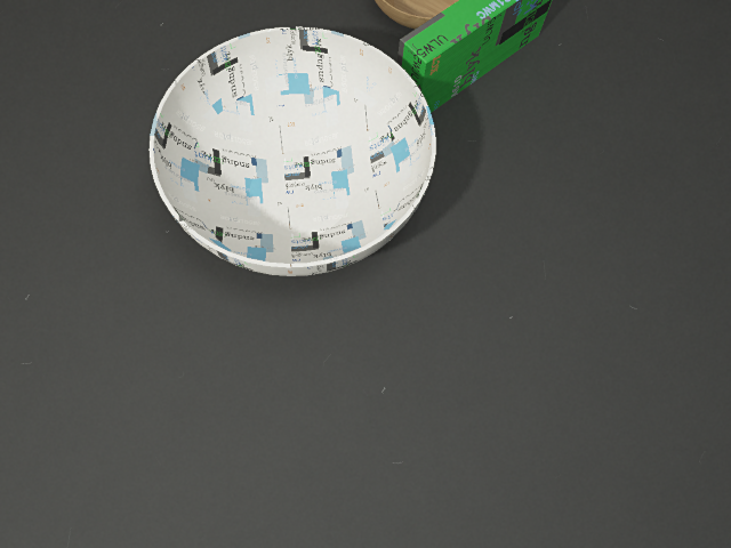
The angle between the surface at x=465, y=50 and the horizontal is 90 deg.
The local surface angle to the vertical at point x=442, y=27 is 90 deg.
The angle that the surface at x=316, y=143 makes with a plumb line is 57 deg.
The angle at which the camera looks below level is 67 deg.
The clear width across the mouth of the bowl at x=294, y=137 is 16.3 cm.
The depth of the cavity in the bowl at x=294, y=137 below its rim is 6.4 cm.
